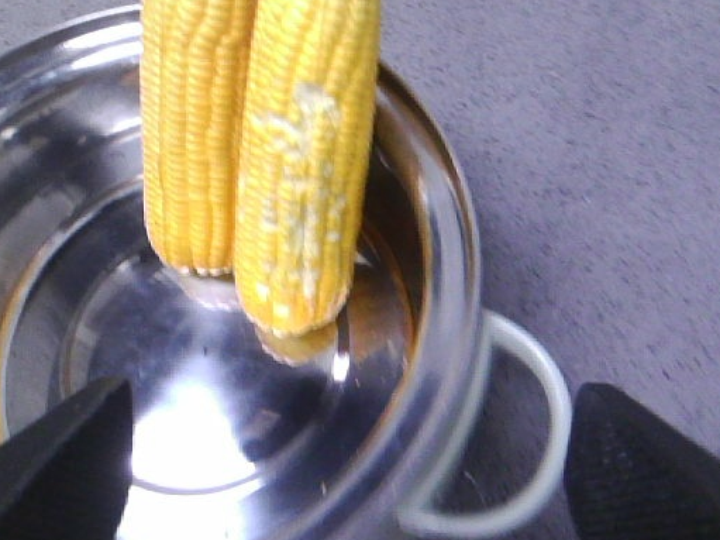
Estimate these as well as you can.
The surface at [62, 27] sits 28.9 cm from the camera.
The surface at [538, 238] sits 38.9 cm from the camera.
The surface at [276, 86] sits 23.9 cm from the camera.
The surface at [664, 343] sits 35.6 cm from the camera.
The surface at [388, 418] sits 22.2 cm from the camera.
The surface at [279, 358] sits 31.8 cm from the camera.
